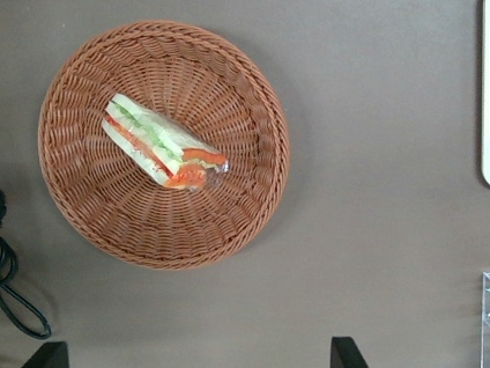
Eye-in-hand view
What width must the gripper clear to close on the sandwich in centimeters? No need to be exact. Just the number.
7

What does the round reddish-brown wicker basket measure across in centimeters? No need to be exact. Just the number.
29

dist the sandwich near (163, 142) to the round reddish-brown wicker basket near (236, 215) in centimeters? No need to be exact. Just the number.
15

